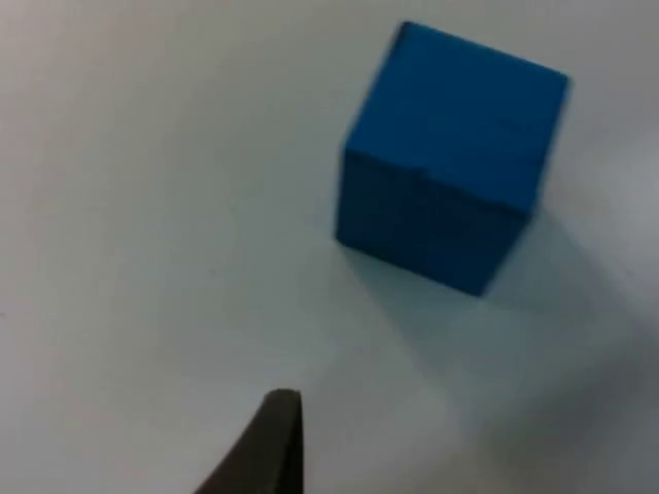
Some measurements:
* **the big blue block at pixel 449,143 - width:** 0.047 m
